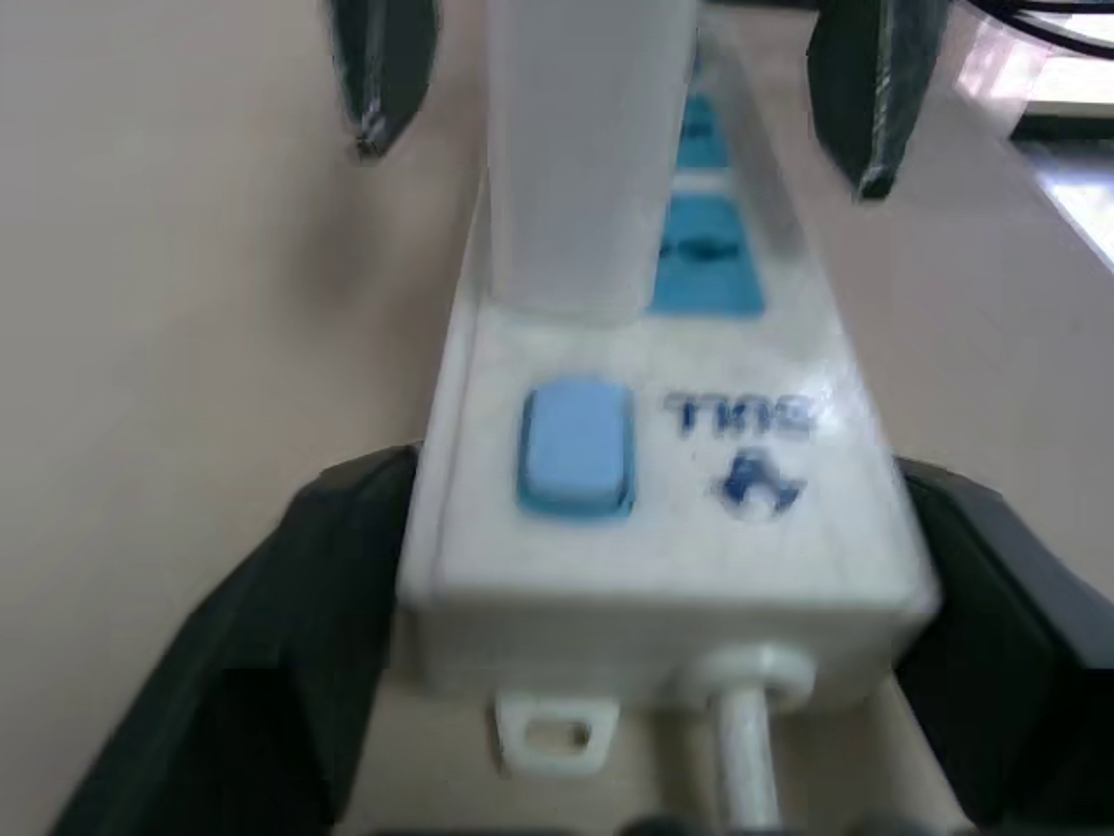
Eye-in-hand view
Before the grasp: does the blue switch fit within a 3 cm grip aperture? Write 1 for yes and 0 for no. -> 1
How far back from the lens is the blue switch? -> 8.0 cm
